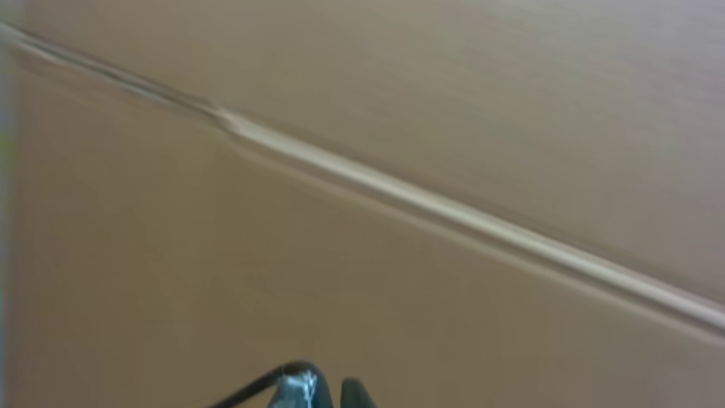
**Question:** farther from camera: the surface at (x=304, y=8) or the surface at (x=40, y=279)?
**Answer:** The surface at (x=40, y=279).

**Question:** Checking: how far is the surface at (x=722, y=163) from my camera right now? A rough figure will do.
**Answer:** 29 cm.

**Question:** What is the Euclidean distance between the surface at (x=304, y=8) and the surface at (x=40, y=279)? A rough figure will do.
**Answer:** 35 cm.

